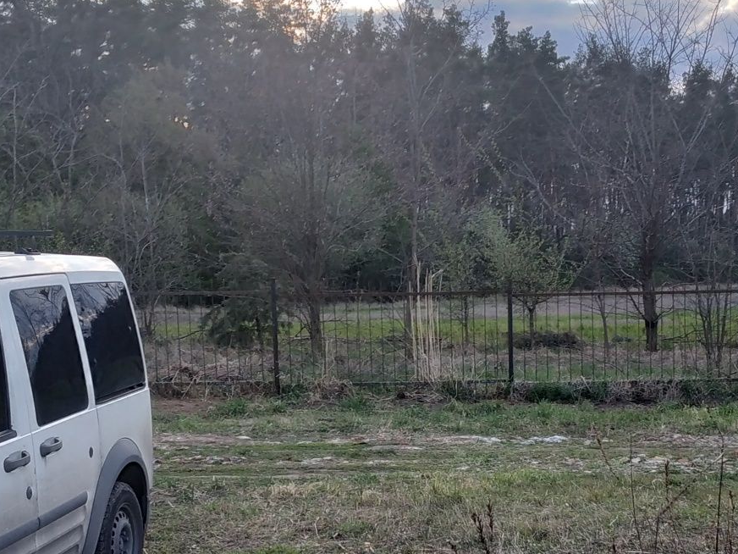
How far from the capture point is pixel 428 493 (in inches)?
360

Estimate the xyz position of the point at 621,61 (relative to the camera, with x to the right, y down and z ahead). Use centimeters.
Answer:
(463, -390, 2214)

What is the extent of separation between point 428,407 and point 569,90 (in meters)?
27.1

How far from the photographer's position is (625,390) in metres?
15.7

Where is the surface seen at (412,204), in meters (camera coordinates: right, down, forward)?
(1.01, -1.61, 27.55)

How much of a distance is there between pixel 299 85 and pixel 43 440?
66.8 ft

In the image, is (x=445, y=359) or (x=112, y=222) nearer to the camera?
(x=445, y=359)

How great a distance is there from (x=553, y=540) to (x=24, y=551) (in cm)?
339

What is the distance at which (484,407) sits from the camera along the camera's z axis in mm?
15237

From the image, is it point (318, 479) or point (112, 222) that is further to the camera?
point (112, 222)

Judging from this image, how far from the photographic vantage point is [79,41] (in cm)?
4591

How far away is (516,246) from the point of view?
21004mm

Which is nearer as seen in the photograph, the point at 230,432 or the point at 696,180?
the point at 230,432

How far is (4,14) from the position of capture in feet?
143

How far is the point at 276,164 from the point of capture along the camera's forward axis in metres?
21.4

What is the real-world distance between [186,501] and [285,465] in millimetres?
2170

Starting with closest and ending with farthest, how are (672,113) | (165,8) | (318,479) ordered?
(318,479), (672,113), (165,8)

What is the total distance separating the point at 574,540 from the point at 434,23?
26.2 metres

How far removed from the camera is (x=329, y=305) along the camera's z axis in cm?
1868

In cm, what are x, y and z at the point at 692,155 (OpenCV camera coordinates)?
(551, -206, 2035)

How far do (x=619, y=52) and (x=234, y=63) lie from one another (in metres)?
22.0

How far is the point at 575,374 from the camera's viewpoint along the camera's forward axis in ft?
53.6

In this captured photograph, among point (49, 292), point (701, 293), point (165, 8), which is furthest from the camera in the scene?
point (165, 8)
